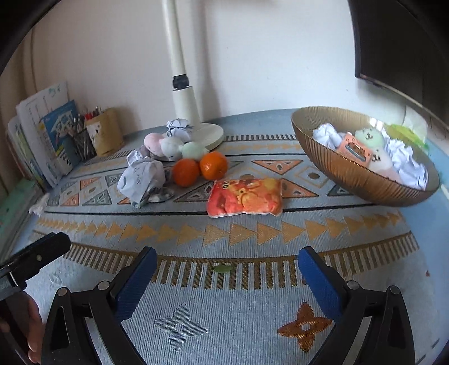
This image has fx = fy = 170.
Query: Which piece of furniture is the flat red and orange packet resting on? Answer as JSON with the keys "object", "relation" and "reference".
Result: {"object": "red and orange packet", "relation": "on", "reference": "table"}
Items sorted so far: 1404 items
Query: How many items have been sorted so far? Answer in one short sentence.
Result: So far, 1404 items have been sorted.
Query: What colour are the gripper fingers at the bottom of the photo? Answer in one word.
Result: Black
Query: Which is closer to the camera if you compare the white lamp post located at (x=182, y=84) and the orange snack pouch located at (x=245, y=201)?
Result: the orange snack pouch
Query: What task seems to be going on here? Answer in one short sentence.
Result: A gripper seems to be picking up items from a table and putting them in a bowl.
